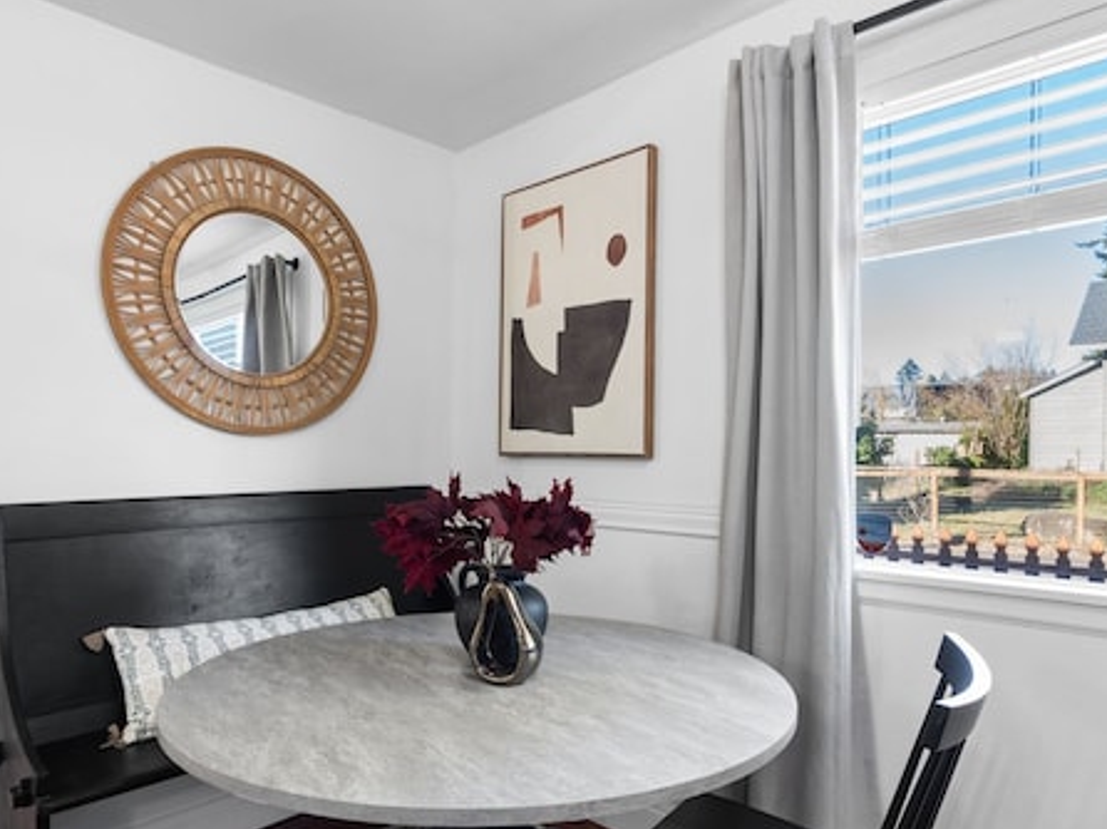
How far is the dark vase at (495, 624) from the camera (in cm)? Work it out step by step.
Opposite edges: (501, 565), (501, 684)
Real size ≈ 24.0 cm
Apparent size = 684 − 565 = 119 px
Focal length ≈ 750 px
Distance from the camera = focal length × real size ÷ apparent size = 750 × 24.0 ÷ 119 = 151.3 cm
